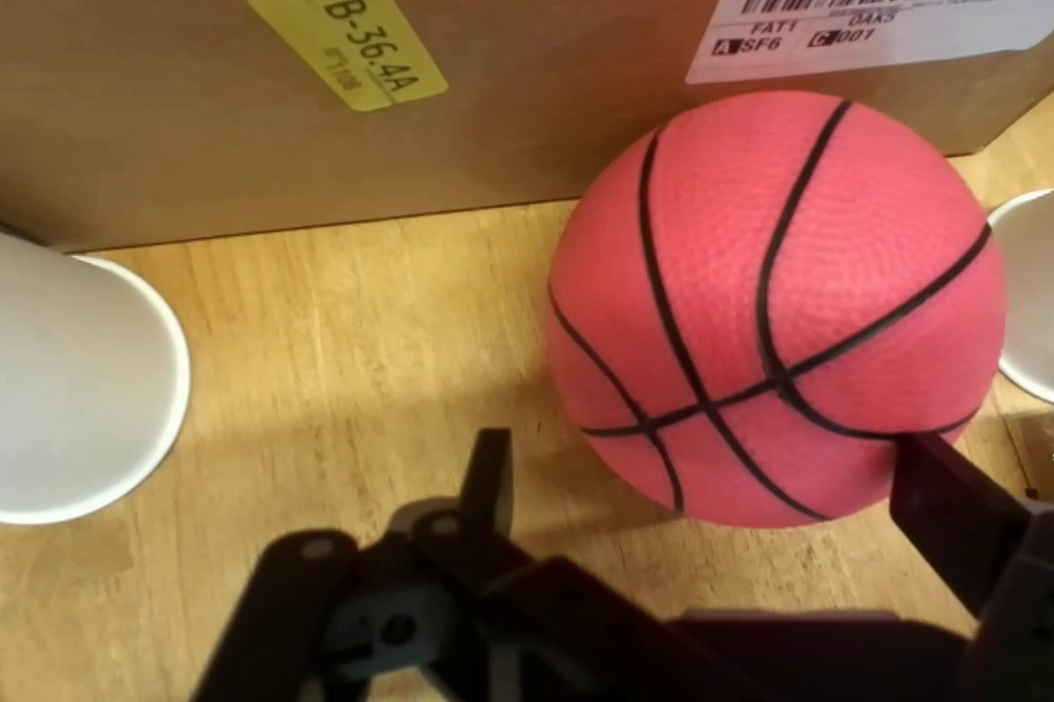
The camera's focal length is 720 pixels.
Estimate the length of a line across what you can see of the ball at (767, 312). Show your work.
Physical size ~ 10.1 cm
Endpoints: (601, 455), (945, 160)
Size in the image = sqrt((945 - 601)**2 + (455 - 160)**2) = 453 px
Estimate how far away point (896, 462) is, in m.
0.160
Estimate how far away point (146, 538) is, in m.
0.226
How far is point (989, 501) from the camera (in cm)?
12.7
